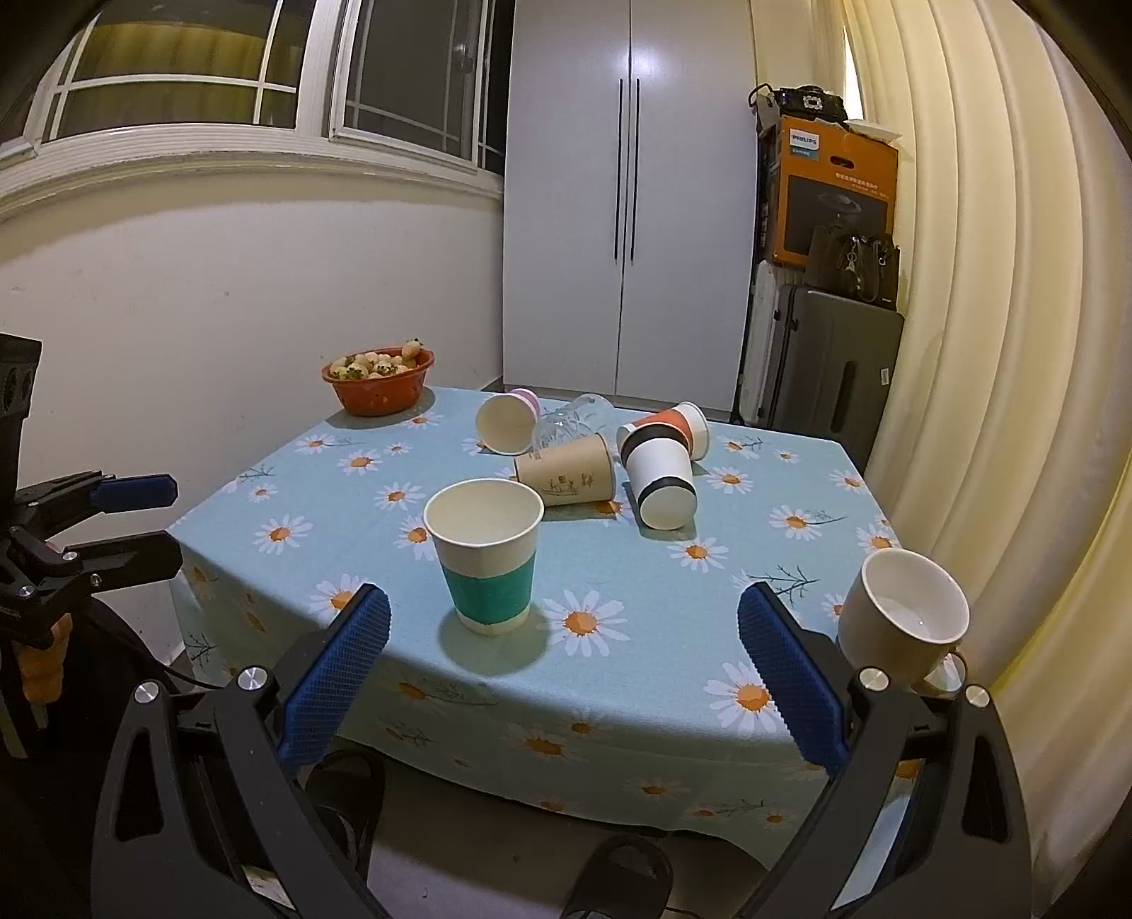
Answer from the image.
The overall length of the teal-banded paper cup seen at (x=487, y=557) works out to 10.4 centimetres.
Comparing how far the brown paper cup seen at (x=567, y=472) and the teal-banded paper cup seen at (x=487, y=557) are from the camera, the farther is the brown paper cup.
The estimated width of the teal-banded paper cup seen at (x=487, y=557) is 6.2 centimetres.
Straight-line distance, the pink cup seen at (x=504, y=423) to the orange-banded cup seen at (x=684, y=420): 21.0 centimetres.
